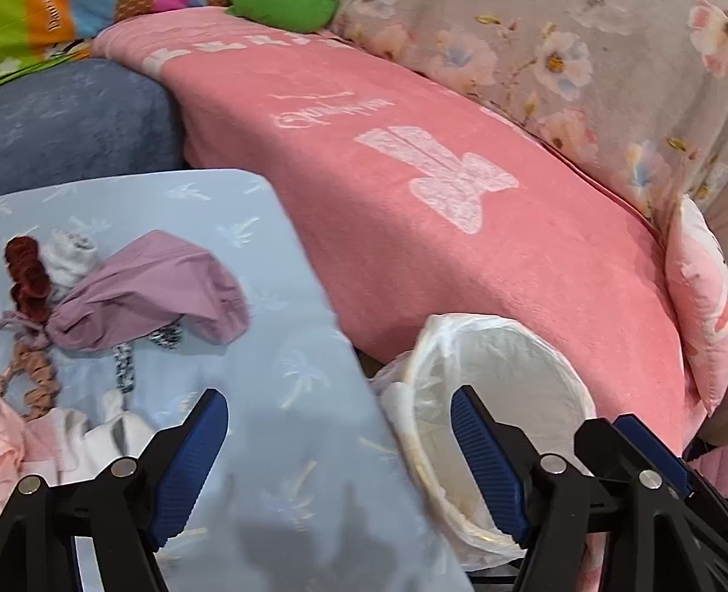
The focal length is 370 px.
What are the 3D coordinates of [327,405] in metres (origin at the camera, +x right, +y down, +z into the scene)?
(-0.028, 0.086, 0.277)

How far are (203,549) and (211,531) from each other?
0.049ft

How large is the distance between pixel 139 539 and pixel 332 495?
8.07 inches

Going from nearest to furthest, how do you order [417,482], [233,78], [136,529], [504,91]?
[136,529] → [417,482] → [233,78] → [504,91]

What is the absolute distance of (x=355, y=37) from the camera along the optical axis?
3.174ft

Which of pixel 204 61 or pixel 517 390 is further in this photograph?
pixel 204 61

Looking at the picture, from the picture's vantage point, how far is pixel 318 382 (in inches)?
11.34

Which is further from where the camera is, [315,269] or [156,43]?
[156,43]

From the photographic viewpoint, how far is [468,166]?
0.57 meters

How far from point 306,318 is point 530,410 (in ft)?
1.00

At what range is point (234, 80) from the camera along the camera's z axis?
51.8 cm

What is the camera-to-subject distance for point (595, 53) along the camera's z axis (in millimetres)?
612

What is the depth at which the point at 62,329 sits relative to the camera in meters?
0.20

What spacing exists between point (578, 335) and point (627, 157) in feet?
2.19

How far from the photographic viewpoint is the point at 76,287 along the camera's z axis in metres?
0.21

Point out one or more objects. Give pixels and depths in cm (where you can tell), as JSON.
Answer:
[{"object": "white bag", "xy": [505, 358], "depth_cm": 42.0}, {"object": "pink blanket", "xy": [452, 203], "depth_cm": 45.6}, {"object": "pink pillow", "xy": [702, 323]}, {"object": "purple cloth pouch", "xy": [148, 293], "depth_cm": 20.1}, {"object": "light blue table", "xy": [285, 502], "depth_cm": 21.6}]

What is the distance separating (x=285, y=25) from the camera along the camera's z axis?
0.89 m

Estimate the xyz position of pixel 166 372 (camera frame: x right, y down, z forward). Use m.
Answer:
(-0.150, 0.058, 0.246)
